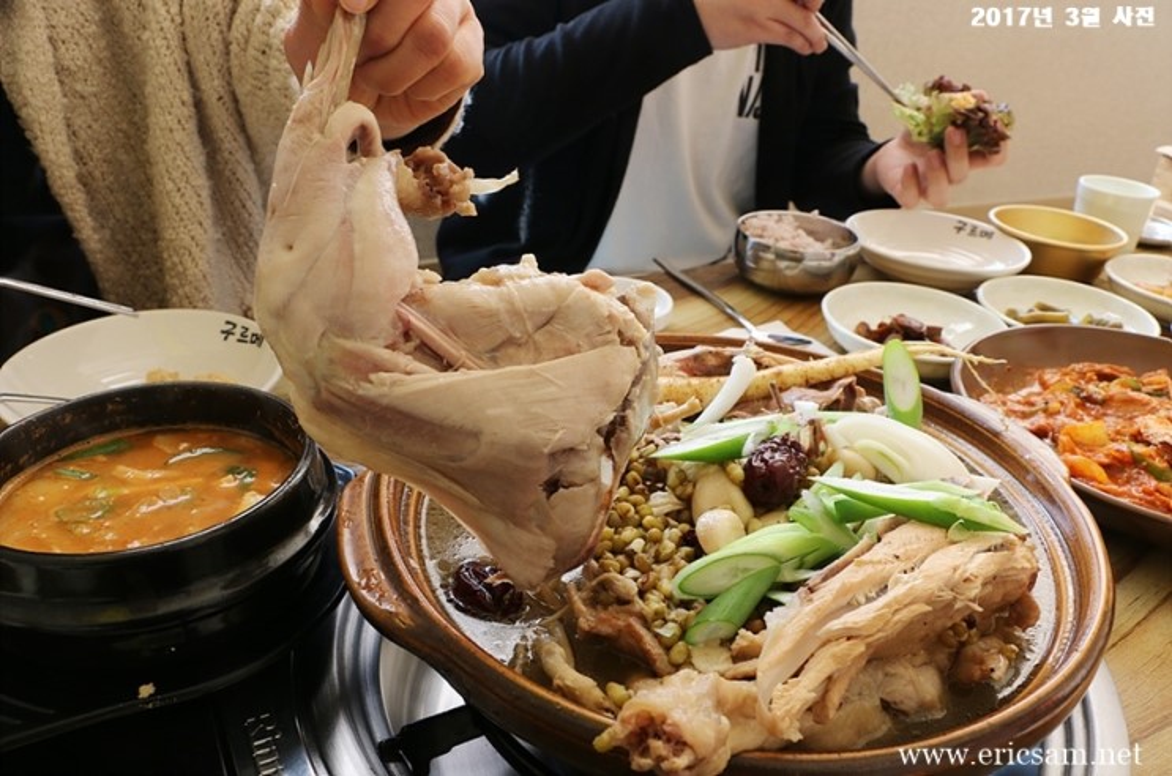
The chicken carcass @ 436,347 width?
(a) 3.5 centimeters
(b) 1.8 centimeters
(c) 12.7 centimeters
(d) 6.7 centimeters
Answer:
(c) 12.7 centimeters
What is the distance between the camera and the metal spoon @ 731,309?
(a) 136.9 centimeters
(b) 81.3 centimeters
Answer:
(b) 81.3 centimeters
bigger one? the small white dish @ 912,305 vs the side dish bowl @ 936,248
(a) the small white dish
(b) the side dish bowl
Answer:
(b) the side dish bowl
